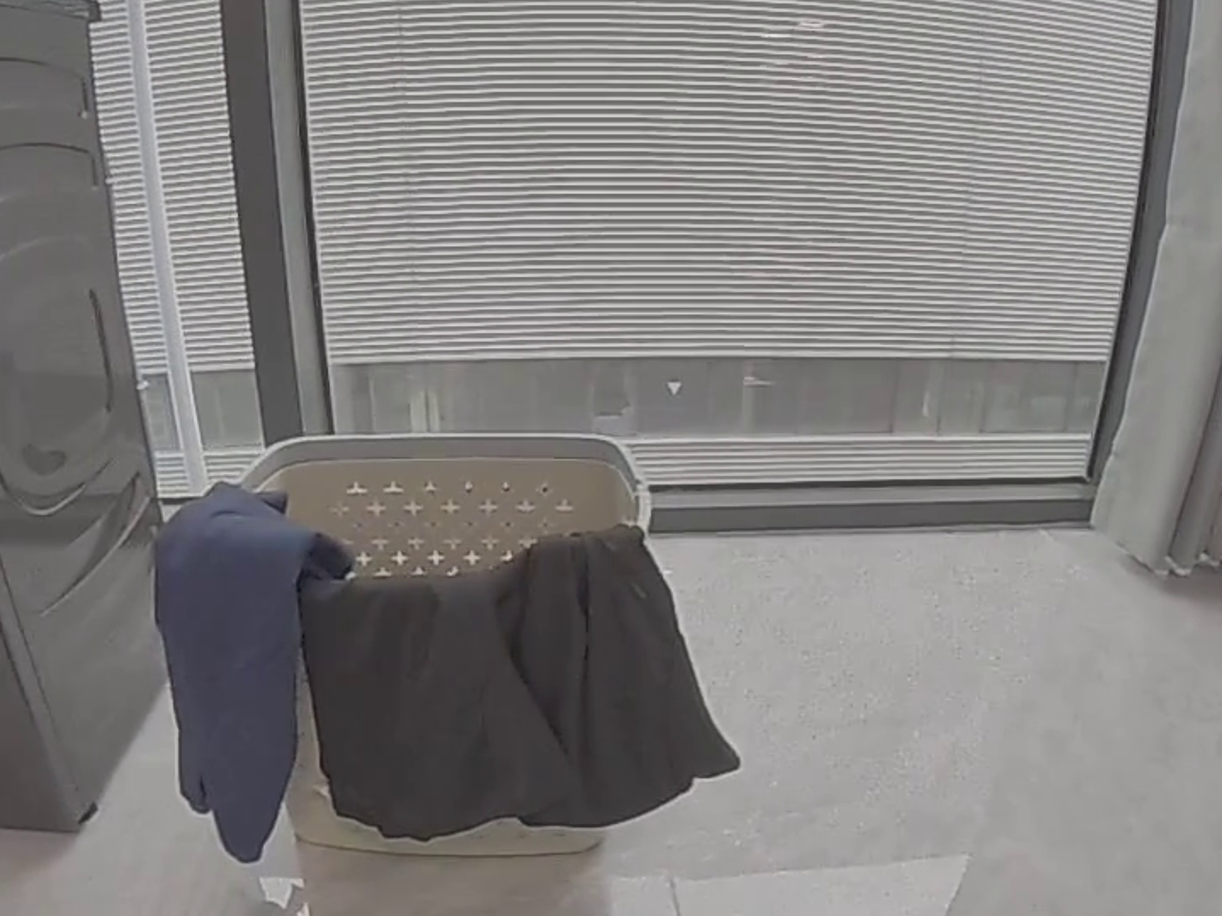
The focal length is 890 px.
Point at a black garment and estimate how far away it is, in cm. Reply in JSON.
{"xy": [532, 690], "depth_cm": 68.8}
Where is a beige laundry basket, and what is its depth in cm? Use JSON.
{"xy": [408, 500], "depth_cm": 93.1}
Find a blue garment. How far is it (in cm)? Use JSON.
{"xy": [226, 565], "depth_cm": 66.2}
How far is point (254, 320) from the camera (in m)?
1.244
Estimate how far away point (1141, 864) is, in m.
0.767
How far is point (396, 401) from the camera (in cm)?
147.0
